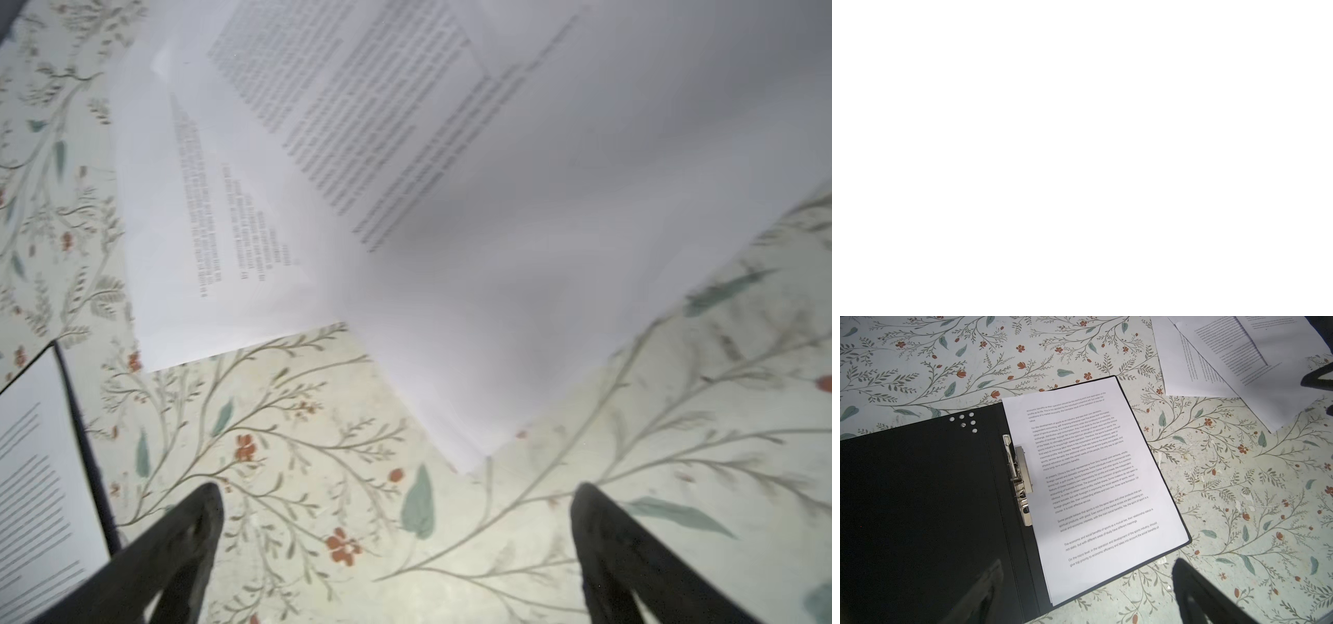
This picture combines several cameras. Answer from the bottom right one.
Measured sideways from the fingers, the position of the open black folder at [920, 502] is 23.2 cm to the left.
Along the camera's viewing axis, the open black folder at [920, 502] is 24.3 cm out.
